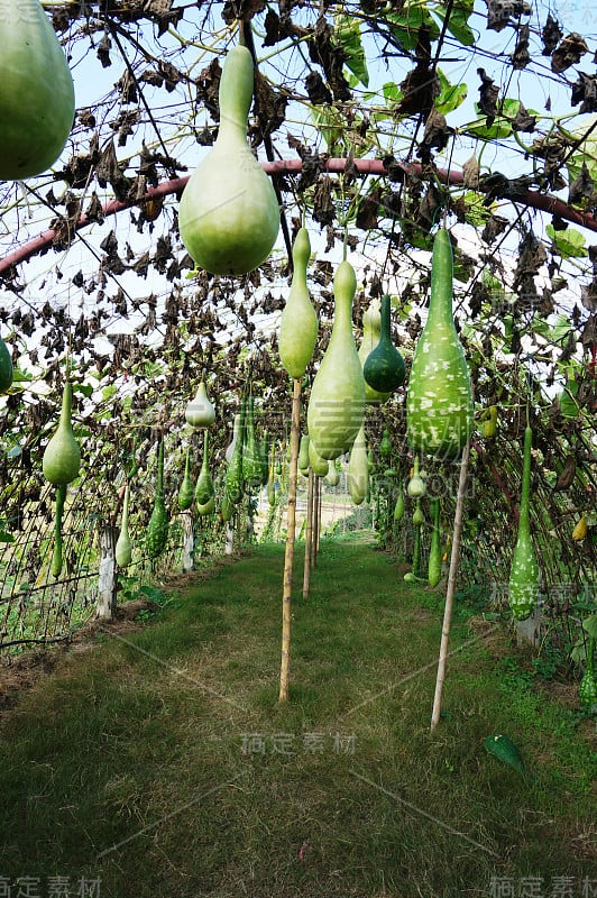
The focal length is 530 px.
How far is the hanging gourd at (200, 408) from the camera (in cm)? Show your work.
Endpoints: (201, 381), (201, 429)
Real size ≈ 37.3 cm
Size in the image = 429 - 381 = 48 px
Distance from the camera = focal length * real size / size in the image = 530 * 37.3 / 48 = 411.9 cm
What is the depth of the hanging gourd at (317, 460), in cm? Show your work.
Endpoints: (309, 439), (324, 476)
Real size ≈ 25.2 cm
Size in the image = sqrt((324 - 309)^2 + (476 - 439)^2) = 40 px
Distance from the camera = focal length * real size / size in the image = 530 * 25.2 / 40 = 333.9 cm
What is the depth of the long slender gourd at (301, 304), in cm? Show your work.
Endpoints: (306, 230), (291, 379)
Real size ≈ 37.2 cm
Size in the image = sqrt((306 - 291)^2 + (379 - 230)^2) = 150 px
Distance from the camera = focal length * real size / size in the image = 530 * 37.2 / 150 = 131.4 cm
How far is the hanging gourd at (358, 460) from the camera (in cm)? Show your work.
Endpoints: (362, 426), (361, 504)
Real size ≈ 31.5 cm
Size in the image = sqrt((362 - 361)^2 + (504 - 426)^2) = 78 px
Distance from the camera = focal length * real size / size in the image = 530 * 31.5 / 78 = 214.0 cm
